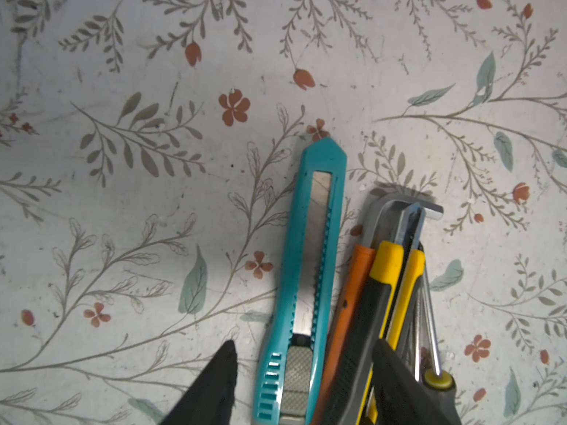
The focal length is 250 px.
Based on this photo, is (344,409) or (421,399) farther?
(344,409)

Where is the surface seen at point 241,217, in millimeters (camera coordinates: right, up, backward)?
(-22, -3, -136)

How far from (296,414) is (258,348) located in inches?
1.41

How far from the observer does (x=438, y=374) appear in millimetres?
134

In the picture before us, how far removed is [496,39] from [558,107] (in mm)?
55

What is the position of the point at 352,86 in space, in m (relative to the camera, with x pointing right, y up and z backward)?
(0.038, 0.064, -0.132)

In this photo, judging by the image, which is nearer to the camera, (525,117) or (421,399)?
(421,399)

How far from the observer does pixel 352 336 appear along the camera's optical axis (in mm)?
124

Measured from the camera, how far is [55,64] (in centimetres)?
12.9

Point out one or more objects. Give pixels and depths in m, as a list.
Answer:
- teal utility knife (317, 260): 0.137 m

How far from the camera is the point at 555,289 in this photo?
0.143 meters

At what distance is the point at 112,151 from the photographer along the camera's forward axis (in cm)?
13.3

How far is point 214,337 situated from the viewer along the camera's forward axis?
0.140 meters

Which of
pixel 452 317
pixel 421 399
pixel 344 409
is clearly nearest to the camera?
pixel 421 399

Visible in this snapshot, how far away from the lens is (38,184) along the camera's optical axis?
13.3 cm

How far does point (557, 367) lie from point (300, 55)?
24.4cm

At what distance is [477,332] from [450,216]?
0.072 m

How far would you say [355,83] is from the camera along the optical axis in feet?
0.433
